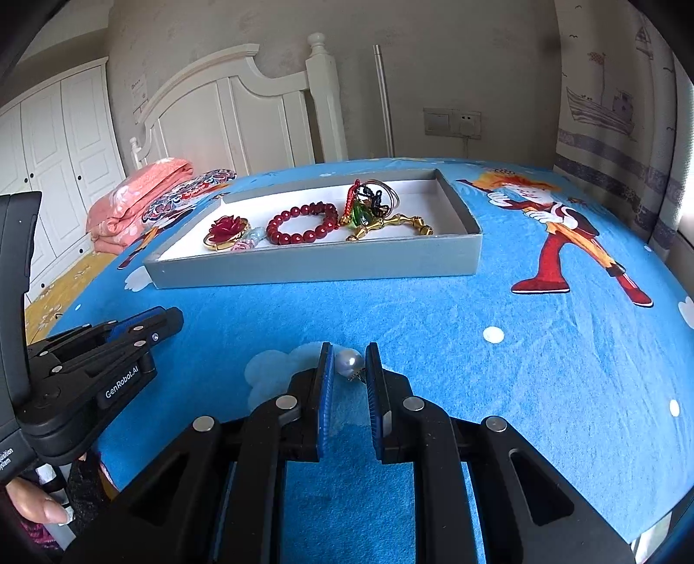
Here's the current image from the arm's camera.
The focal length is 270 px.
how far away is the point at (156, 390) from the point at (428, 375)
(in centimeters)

It comes to 16.3cm.

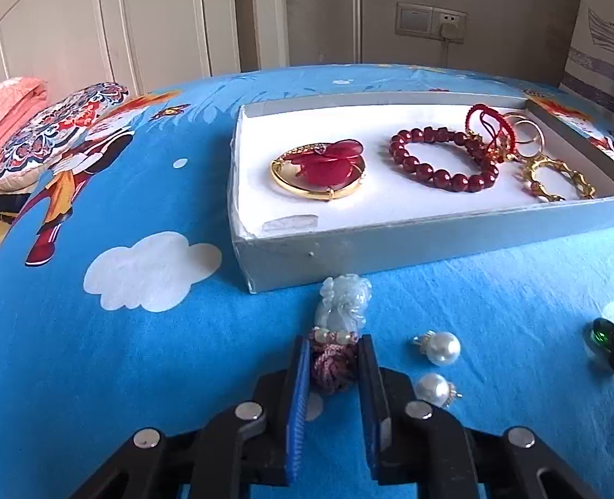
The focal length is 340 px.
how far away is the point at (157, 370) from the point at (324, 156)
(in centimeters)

It comes to 14.5cm.

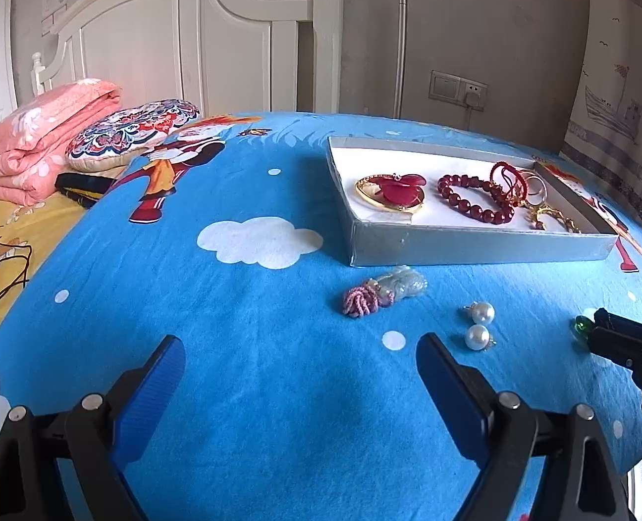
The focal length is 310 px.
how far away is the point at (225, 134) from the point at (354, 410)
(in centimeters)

It comes to 38.9cm.

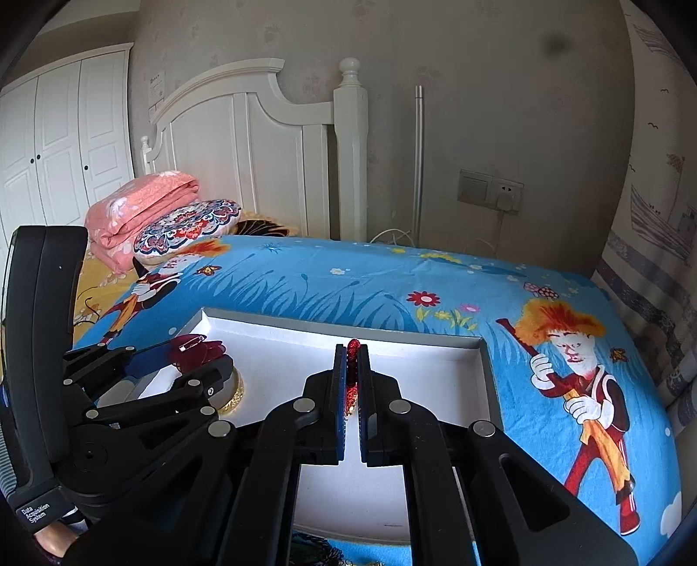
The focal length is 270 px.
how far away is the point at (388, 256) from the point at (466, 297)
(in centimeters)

It comes to 13.9cm.

